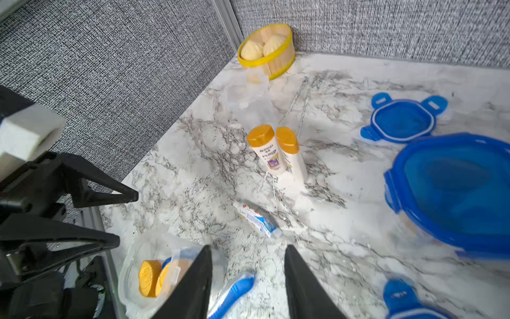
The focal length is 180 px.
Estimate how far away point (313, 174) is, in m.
0.333
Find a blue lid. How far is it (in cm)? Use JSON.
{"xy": [402, 120], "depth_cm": 31.4}
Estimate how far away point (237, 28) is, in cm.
68.5
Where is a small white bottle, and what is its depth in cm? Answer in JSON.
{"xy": [285, 136], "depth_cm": 24.9}
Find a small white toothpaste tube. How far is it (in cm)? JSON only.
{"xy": [255, 218], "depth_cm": 31.9}
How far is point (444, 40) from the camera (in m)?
0.321
